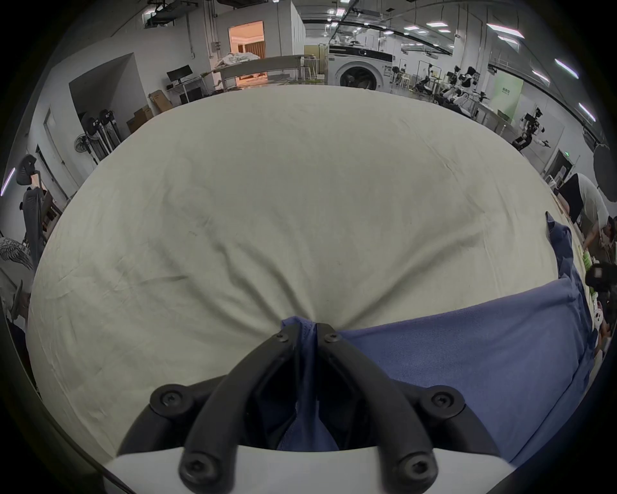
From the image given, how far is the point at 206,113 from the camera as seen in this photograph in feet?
1.092

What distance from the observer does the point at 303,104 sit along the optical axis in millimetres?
313

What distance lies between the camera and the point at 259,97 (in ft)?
1.212

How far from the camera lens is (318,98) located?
0.349m

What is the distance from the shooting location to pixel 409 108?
0.375m

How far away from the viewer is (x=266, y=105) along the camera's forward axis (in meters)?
0.317

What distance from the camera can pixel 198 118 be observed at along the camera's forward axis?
31.8cm

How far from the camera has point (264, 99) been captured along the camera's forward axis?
0.352 m
